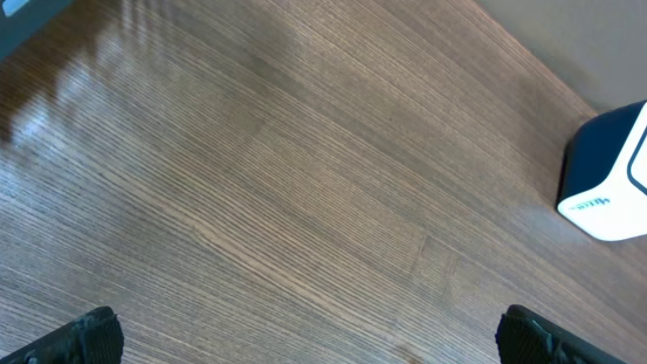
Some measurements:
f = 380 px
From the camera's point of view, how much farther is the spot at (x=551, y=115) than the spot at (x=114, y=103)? I'd say 0.201 m.
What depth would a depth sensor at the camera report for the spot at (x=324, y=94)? Estimated at 0.316 m.
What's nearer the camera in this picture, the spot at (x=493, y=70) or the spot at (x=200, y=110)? The spot at (x=200, y=110), I think.
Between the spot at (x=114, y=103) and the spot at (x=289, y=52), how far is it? Approximately 0.140 m.
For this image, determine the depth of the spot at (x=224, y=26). The camera is 0.292 m from the spot at (x=224, y=26).
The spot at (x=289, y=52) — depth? That's 0.312 m.
